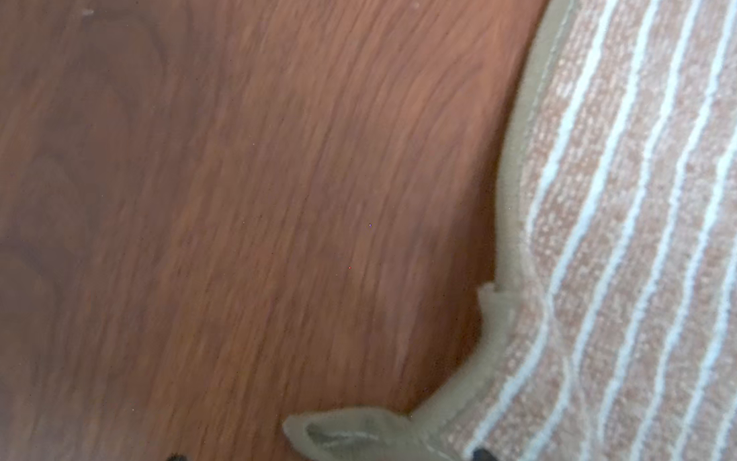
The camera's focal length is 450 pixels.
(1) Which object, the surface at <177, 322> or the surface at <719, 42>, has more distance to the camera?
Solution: The surface at <719, 42>.
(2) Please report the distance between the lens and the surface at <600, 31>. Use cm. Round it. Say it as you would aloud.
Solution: Fourteen centimetres.
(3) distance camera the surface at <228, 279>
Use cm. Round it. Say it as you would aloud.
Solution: Eleven centimetres.
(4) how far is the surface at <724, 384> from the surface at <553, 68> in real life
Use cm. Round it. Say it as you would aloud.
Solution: Nine centimetres.
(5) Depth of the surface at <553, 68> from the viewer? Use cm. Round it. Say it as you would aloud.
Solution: Thirteen centimetres.
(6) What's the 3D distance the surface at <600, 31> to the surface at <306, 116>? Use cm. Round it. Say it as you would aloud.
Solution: Nine centimetres.
